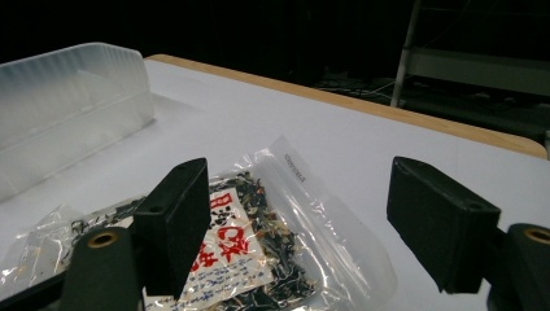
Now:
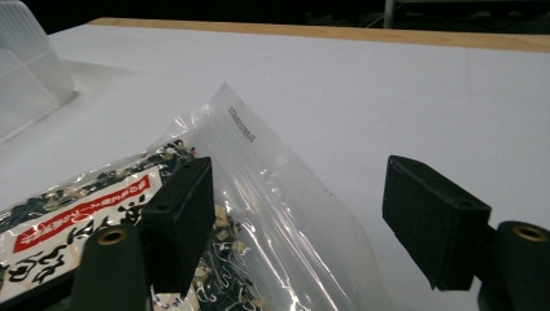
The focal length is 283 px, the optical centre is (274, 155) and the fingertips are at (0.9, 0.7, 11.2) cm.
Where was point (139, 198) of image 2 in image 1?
[226, 208]
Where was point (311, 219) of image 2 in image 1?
[347, 237]
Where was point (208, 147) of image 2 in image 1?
[269, 180]
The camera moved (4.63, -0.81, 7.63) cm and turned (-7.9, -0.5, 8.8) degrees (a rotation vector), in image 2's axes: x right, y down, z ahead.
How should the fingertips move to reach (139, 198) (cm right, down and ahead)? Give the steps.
Same point in image 1: (226, 208)
Lens distortion: small
Corrected for the turn = (226, 208) rotated by (7.9, 0.5, -8.8) degrees = (235, 175)
Disparity in x = 235 - 139 = 96 px
Pixels from centre = 235 - 274 = -39 px
Depth = (focal length × move right - pixels from centre × move ahead) / disparity = (283 × 4.63 - (-39) × 7.63) / 96 = (1310.29 - (-297.57)) / 96 = 1607.86 / 96 = 16.7 cm
Right of the camera = (x - centre x) × depth / focal length = (139 - 274) × 16.7 / 283 = -8.0 cm
Down from the camera = (y - centre y) × depth / focal length = (198 - 155) × 16.7 / 283 = 2.5 cm
Offset = (right, down, depth) - fingertips = (-8.0, 2.5, 16.7) - (0.9, 0.7, 11.2) = (-8.9, 1.8, 5.5) cm
Between the fingers? no
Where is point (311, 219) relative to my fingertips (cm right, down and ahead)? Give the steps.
Same point in image 1: (347, 237)
Lens distortion: small
Corrected for the turn = (347, 237) rotated by (7.9, 0.5, -8.8) degrees = (356, 185)
Disparity in x = 356 - 311 = 45 px
Pixels from centre = 356 - 274 = 82 px
Depth = (focal length × move right - pixels from centre × move ahead) / disparity = (283 × 4.63 - 82 × 7.63) / 45 = (1310.29 - 625.66) / 45 = 684.63 / 45 = 15.2 cm
Right of the camera = (x - centre x) × depth / focal length = (311 - 274) × 15.2 / 283 = 2.0 cm
Down from the camera = (y - centre y) × depth / focal length = (219 - 155) × 15.2 / 283 = 3.4 cm
Offset = (right, down, depth) - fingertips = (2.0, 3.4, 15.2) - (0.9, 0.7, 11.2) = (1.1, 2.7, 4.0) cm
Between the fingers? no
